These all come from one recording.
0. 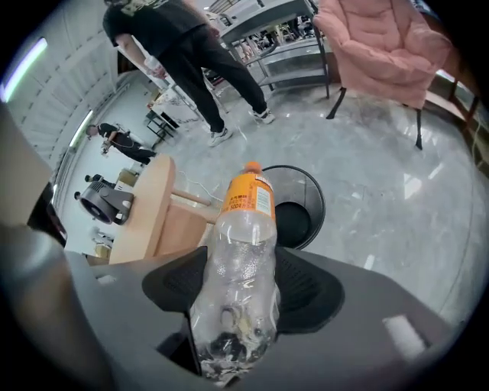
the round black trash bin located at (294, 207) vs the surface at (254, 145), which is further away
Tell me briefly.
The surface at (254, 145) is further away.
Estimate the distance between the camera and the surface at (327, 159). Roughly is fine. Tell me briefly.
About 50 cm from the camera.
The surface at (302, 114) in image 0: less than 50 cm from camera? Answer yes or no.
no
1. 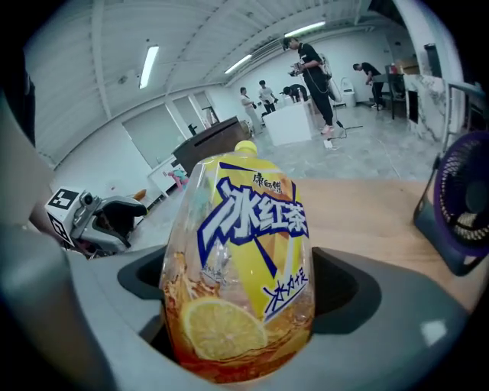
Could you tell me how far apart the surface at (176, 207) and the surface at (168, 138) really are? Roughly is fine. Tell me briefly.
Estimated: 263 cm.
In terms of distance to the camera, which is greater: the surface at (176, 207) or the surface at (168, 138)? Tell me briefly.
It's the surface at (168, 138).
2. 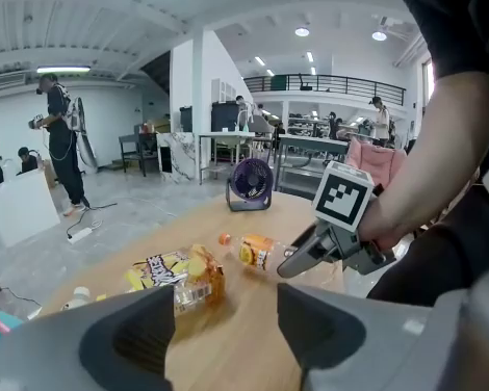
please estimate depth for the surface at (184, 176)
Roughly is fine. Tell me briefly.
Somewhere near 250 cm.
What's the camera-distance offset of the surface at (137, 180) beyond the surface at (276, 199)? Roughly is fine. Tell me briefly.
My estimate is 178 cm.
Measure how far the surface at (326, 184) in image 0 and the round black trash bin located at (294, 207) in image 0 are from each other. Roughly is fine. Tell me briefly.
19 cm
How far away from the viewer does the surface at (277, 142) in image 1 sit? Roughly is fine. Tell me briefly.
Estimated at 200 cm.
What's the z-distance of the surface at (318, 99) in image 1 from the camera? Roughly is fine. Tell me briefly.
Roughly 131 cm from the viewpoint.
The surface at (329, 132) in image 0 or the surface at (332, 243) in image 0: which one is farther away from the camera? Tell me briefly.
Looks like the surface at (329, 132) in image 0.
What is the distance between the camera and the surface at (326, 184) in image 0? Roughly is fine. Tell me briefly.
About 46 cm.
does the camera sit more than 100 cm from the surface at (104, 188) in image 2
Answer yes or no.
yes
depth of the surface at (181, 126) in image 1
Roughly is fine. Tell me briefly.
Looks like 336 cm.
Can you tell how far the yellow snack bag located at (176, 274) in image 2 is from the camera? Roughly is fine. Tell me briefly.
It's roughly 19 cm from the lens.
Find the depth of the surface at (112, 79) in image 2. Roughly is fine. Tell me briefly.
Around 298 cm.
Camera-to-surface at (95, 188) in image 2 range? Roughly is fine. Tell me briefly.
The surface at (95, 188) in image 2 sits about 201 cm away.
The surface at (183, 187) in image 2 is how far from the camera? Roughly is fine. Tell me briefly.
Roughly 222 cm from the viewpoint.
